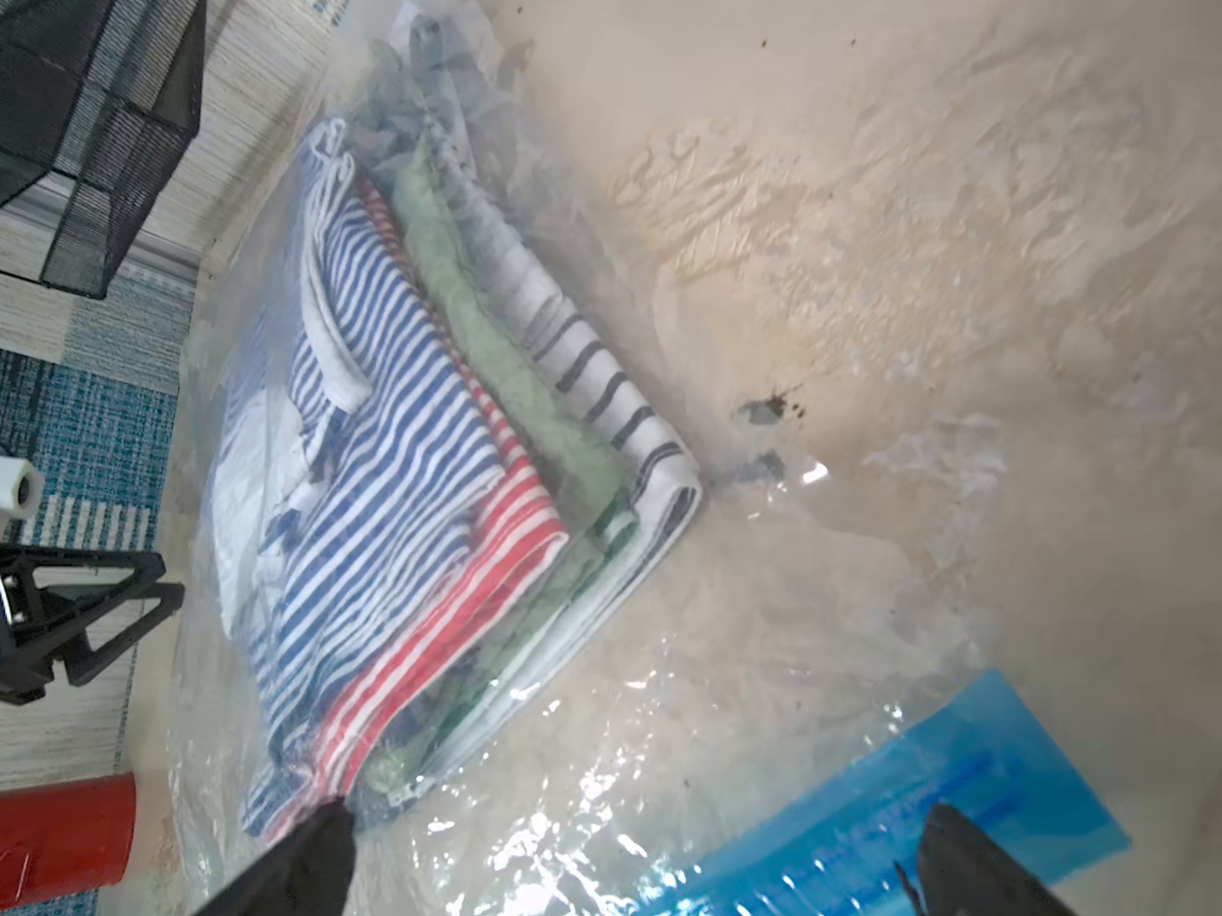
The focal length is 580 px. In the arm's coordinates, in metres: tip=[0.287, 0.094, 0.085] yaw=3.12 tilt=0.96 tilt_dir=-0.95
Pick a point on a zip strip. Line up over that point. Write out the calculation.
Zip strip: pixel (822, 880)
Where the gripper would land: (811, 784)
Offset right in the picture ≈ 0.005 m
Offset up in the picture ≈ -0.017 m
Picture right, in the arm's axes = (cos(yaw), sin(yaw)) = (cos(3.12), sin(3.12)) = (-1.000, 0.022)
Picture up, in the arm's axes = (-sin(yaw), cos(yaw)) = (-0.022, -1.000)
Move = offset right × picture right + offset up × picture up = 0.005 × (-1.000, 0.022) + (-0.017) × (-0.022, -1.000) = (-0.005, 0.017) m
Goal = tip + move = (0.287, 0.094) + (-0.005, 0.017) = (0.282, 0.111) m
Distance to move = √((-0.005)² + 0.017²) = 0.018 m
Lined up before the move (within 0.02 m)? 0.018 < 0.02, so yes
